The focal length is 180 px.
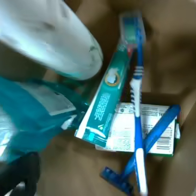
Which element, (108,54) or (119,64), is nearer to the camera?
(119,64)

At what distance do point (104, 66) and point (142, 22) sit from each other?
6.5cm

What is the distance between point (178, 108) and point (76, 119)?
10.8 cm

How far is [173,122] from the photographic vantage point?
17.6cm

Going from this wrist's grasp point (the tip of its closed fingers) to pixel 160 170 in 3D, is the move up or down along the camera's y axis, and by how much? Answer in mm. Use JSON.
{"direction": "down", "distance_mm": 51}

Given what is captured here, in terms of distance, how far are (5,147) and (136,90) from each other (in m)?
0.120

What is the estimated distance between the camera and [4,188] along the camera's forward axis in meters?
0.075

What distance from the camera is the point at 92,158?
22.3 centimetres

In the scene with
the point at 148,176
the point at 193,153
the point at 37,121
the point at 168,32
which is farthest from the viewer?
the point at 148,176

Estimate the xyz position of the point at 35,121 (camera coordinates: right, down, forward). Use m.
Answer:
(-0.037, 0.014, 0.113)

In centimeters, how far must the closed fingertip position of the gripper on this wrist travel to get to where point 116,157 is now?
13.0

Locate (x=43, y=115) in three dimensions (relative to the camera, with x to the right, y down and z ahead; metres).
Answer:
(-0.036, 0.012, 0.124)

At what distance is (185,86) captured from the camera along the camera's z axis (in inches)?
7.78

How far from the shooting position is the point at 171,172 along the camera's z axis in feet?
0.555

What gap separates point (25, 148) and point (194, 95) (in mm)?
181

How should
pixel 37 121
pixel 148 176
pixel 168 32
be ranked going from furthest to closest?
pixel 148 176 > pixel 168 32 > pixel 37 121

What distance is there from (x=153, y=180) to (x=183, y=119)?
80 millimetres

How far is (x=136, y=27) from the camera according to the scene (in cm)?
18.3

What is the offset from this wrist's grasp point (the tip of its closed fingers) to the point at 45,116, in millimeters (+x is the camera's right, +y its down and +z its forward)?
(-48, -21, 31)

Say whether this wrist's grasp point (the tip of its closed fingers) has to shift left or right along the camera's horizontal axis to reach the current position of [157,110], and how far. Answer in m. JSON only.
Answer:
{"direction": "right", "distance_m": 0.050}

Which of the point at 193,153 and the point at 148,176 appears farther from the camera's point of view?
the point at 148,176

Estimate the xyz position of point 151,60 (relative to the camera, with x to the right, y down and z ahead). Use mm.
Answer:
(64, -45, 204)

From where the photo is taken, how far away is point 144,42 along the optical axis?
0.620 ft

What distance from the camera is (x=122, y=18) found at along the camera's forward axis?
0.632 ft

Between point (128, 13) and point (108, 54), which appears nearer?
point (128, 13)

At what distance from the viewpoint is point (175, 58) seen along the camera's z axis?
198 millimetres

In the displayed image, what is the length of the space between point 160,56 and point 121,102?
0.241ft
